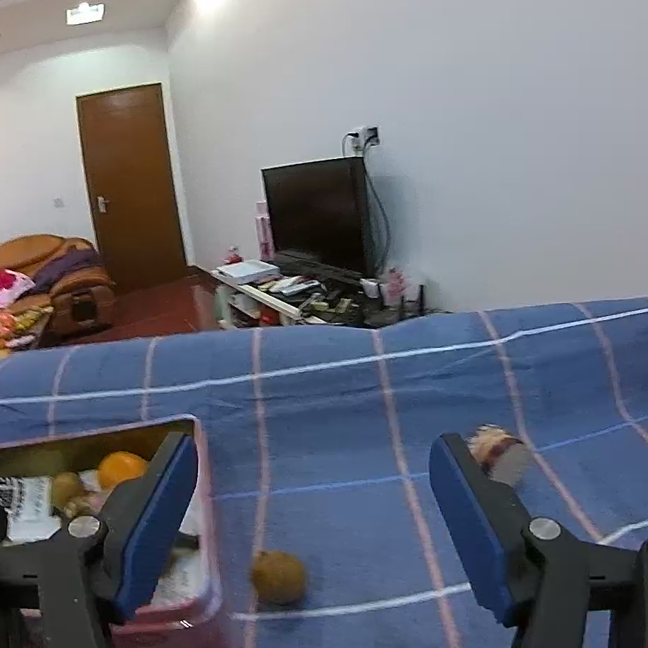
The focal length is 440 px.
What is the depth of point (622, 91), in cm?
70.2
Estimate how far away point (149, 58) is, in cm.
361.3
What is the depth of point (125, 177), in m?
3.82
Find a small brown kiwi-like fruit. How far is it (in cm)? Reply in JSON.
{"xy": [276, 571], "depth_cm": 17.8}
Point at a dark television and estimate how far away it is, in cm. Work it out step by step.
Pixel: (319, 200)
Edges: (312, 162), (325, 271)
Span in pixels = √((325 − 312)² + (271 − 162)²) = 110 px
Actual span ≈ 45.7 cm
Depth = focal length × actual span ÷ span in pixels = 440 × 45.7 ÷ 110 = 182.8 cm
